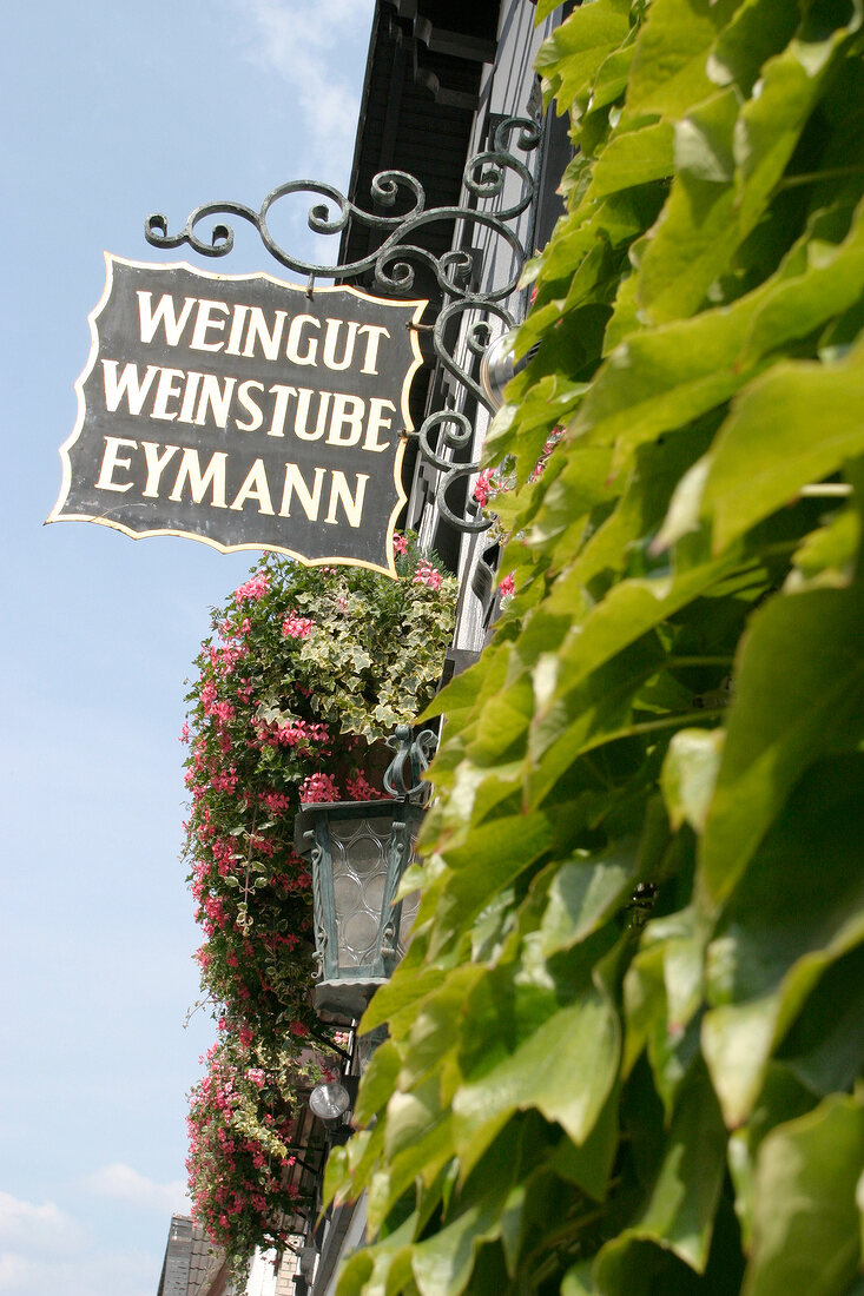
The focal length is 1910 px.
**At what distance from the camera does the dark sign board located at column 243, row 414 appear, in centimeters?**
380.3 cm

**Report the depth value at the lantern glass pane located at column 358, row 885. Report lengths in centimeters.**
396.4 cm

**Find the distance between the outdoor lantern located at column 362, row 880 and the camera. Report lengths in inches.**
156.3 in

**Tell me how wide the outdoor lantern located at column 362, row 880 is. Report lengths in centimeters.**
26.9 cm

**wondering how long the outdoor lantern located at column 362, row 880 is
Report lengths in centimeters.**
61.0 cm

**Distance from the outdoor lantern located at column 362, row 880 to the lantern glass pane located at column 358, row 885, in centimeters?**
1.4 cm

